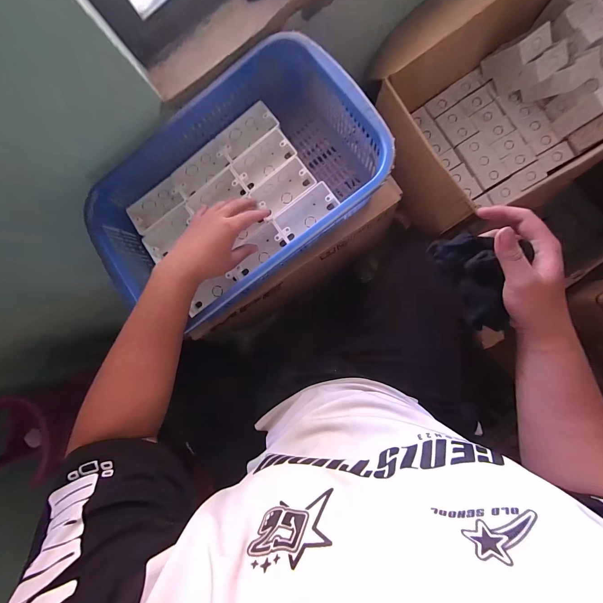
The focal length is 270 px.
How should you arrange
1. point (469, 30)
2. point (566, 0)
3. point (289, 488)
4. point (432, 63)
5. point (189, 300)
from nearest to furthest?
point (289, 488) < point (189, 300) < point (566, 0) < point (469, 30) < point (432, 63)

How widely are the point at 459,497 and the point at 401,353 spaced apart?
317 mm

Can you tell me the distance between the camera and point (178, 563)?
18.5 centimetres

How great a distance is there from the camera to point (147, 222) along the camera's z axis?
55.1 cm

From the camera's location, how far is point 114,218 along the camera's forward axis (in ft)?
1.64

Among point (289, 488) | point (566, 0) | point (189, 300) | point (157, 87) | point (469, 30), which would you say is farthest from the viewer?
point (469, 30)

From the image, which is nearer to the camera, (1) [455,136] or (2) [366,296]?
(2) [366,296]

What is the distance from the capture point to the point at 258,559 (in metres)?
0.19

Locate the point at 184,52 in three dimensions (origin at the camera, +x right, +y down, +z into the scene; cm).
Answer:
(-19.2, -41.0, 44.7)

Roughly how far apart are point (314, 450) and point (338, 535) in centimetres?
11.9

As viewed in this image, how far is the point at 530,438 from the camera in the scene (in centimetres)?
33.8

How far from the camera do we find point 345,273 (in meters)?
0.56

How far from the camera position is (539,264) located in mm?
293

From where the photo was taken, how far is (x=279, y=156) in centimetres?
51.3

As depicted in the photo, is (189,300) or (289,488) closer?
(289,488)

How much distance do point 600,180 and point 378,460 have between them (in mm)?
995

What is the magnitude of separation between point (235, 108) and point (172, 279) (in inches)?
13.24

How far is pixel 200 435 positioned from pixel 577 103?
3.380ft

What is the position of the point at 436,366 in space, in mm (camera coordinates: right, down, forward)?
(243, 118, 490)

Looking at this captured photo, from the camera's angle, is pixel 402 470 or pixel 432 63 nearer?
pixel 402 470

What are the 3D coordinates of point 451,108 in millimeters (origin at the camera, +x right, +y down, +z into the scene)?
(354, -454, 639)

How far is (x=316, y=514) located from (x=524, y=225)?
357 millimetres

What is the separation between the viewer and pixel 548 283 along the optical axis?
11.01 inches
